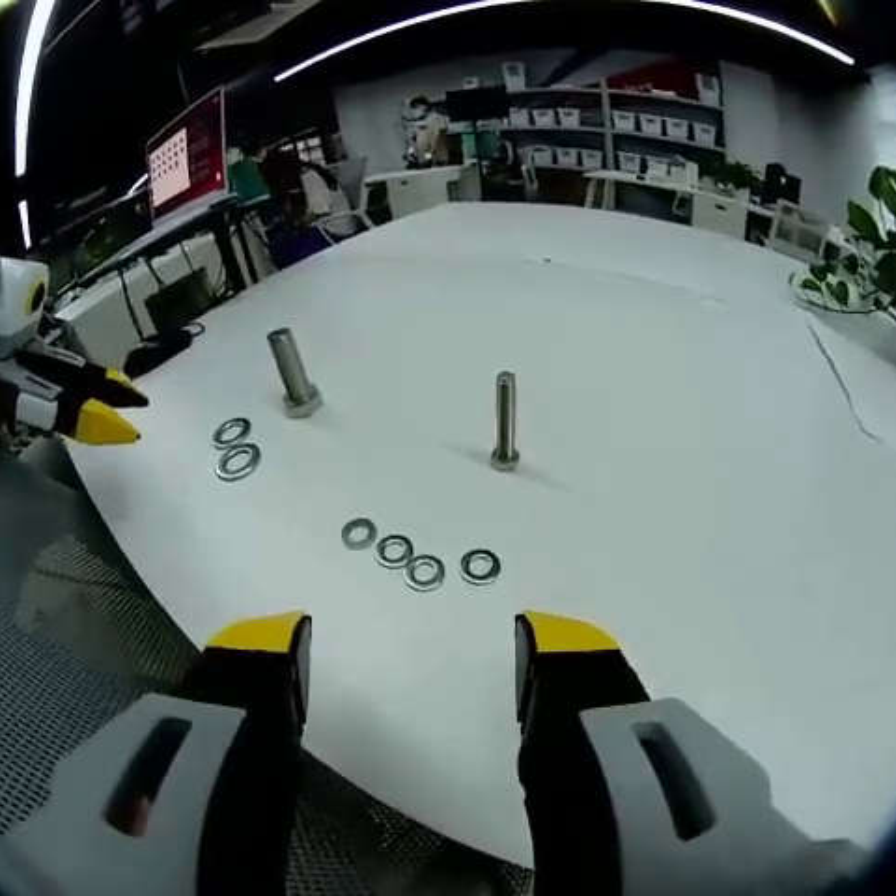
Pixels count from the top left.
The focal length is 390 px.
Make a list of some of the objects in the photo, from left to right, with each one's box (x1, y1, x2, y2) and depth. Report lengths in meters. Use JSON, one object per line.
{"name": "computer monitor", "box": [146, 90, 230, 224], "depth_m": 0.586}
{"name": "metal washer", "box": [211, 416, 252, 450], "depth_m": 0.308}
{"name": "metal washer", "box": [217, 442, 261, 482], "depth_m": 0.281}
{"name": "metal bolt", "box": [267, 329, 321, 418], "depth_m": 0.300}
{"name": "metal bolt", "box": [491, 371, 519, 470], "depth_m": 0.226}

